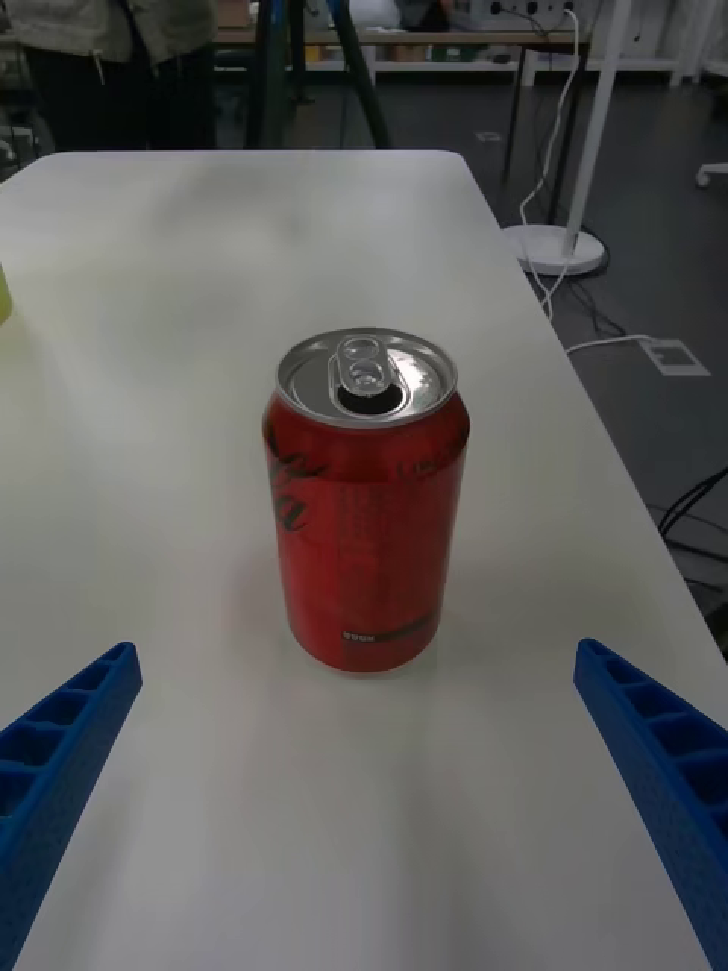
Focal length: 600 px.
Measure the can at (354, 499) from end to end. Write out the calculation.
Physical size ≈ 12.8 cm
Opposite edges: (329, 664), (381, 330)
Size in pixels = √((381 - 329)² + (664 - 330)²) = 338 px
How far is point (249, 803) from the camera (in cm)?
20.4
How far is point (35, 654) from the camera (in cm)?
24.8
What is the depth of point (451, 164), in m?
0.801
